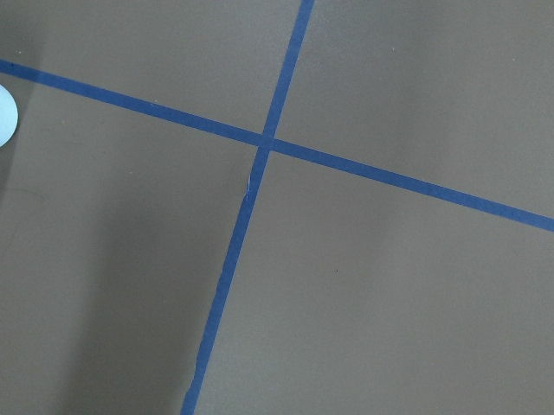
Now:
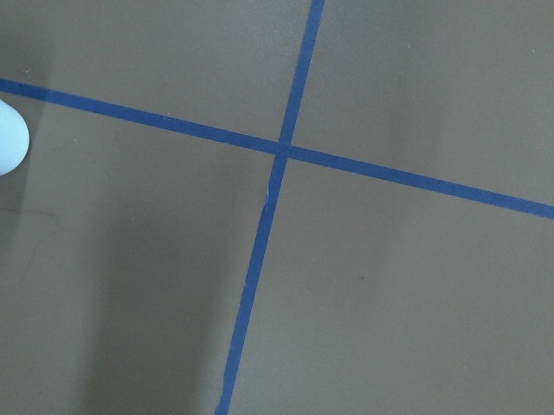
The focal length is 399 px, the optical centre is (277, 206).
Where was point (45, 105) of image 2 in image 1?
[35, 85]
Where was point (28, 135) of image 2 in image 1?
[17, 114]
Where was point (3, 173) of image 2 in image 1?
out of view
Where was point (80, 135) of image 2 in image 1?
[68, 117]
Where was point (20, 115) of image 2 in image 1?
[10, 94]
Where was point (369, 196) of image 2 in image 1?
[347, 192]
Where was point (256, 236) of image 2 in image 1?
[235, 225]
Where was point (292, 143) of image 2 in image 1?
[275, 136]
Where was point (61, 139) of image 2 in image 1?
[49, 120]
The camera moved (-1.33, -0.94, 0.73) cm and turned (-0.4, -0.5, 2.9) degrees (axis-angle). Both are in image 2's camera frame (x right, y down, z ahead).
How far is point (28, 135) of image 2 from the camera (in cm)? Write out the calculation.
Match in image 1: (17, 114)
Lens distortion: small
Without the rotation = (17, 114) rotated by (0.4, 0.5, -2.9) degrees = (17, 125)
Disparity in x = 17 - 28 = -11 px
Pixels from centre = 17 - 277 = -260 px
Depth = (focal length * move right - pixels from centre * move ahead) / disparity = (399 * (-1.33) - (-260) * 0.73) / (-11) = (-530.67 - (-189.8)) / (-11) = -340.87 / (-11) = 31.0 cm
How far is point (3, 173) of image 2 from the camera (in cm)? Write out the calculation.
Match in image 1: out of view, so can't triangulate
Estimated depth ≈ 30.5 cm
